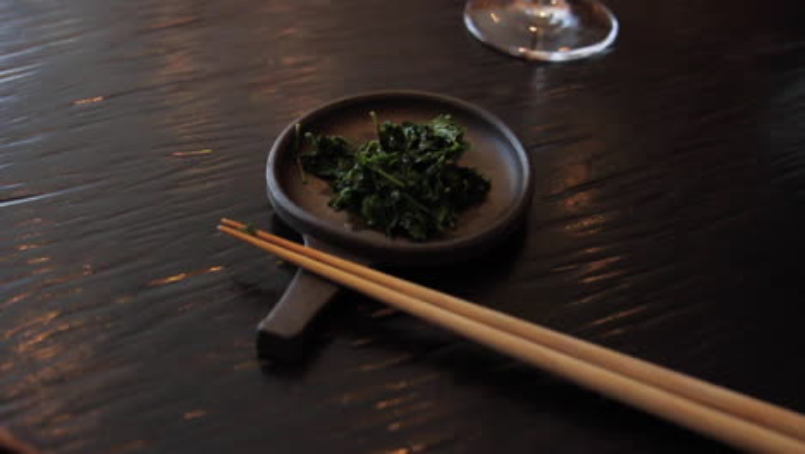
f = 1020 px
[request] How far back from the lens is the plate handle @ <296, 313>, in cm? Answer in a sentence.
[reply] The camera sees the plate handle @ <296, 313> at a depth of 37.4 centimeters.
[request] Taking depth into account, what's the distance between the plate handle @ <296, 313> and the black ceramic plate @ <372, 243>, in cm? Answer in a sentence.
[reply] The straight-line distance between the plate handle @ <296, 313> and the black ceramic plate @ <372, 243> is 4.0 centimeters.
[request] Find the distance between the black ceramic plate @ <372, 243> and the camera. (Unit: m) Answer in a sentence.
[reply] The depth of the black ceramic plate @ <372, 243> is 0.389 meters.
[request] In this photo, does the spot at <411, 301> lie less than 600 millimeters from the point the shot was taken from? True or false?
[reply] true
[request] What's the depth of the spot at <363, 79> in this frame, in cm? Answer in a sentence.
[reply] From where the picture was taken, the spot at <363, 79> is about 52.0 centimeters away.
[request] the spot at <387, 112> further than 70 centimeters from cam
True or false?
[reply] false
